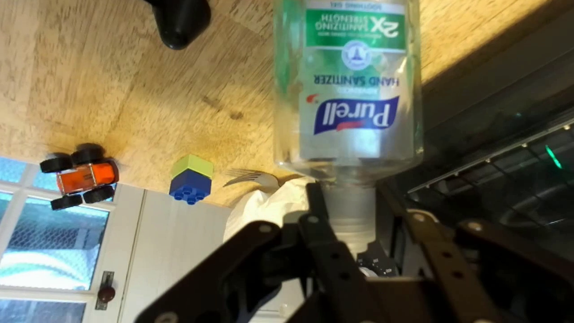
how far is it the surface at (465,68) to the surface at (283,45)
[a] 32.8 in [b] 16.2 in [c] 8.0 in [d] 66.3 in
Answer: [c]
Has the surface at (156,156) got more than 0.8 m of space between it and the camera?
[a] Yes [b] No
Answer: [b]
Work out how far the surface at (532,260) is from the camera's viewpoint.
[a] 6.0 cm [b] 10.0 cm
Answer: [b]
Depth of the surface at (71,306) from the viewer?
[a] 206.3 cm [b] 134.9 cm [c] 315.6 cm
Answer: [b]
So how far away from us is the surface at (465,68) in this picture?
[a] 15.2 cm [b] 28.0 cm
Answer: [b]
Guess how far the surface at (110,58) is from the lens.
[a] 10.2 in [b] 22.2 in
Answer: [a]
